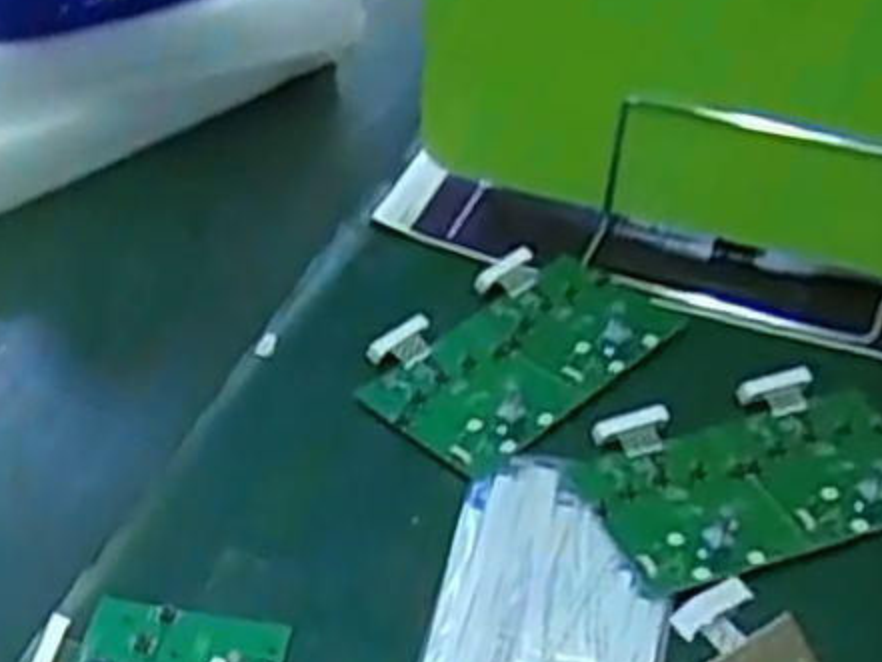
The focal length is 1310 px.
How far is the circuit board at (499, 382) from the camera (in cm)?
62.3
